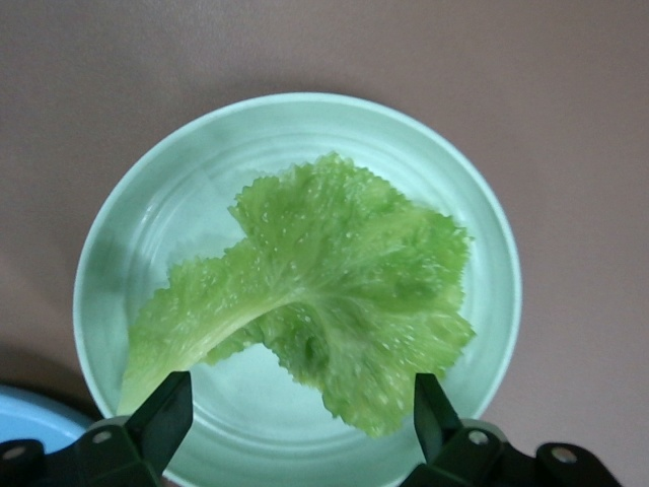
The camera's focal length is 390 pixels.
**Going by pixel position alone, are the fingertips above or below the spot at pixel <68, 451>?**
Above

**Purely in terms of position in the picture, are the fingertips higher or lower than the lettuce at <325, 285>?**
Lower

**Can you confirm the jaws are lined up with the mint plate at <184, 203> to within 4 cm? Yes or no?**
No

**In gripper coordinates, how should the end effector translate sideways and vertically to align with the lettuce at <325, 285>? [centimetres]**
Right: 0.9 cm and up: 4.4 cm

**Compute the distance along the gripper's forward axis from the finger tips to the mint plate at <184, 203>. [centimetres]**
Approximately 1.4 cm

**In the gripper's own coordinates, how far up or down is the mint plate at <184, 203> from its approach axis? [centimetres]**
Up: 8.1 cm

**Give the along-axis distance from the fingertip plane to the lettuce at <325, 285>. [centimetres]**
Approximately 1.5 cm

